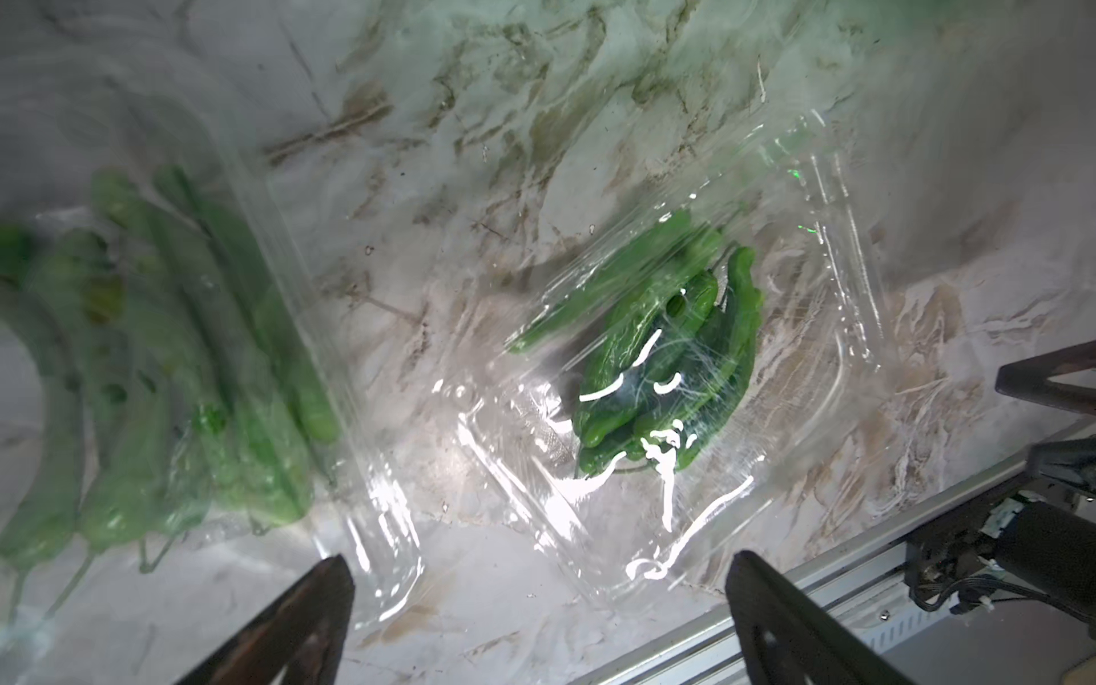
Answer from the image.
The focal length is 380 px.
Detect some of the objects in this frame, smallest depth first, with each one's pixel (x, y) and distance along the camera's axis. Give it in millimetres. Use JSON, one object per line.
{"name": "green chili pepper", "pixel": [123, 503], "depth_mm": 131}
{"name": "green chili pepper", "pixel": [627, 325], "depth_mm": 192}
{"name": "green chili pepper", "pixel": [685, 312], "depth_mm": 193}
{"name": "green chili pepper", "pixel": [626, 267], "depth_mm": 197}
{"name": "green chili pepper", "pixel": [723, 339], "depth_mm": 198}
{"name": "clear plastic container", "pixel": [721, 341], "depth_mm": 198}
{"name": "green chili pepper", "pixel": [592, 461], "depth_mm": 205}
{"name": "green chili pepper", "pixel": [711, 418], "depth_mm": 212}

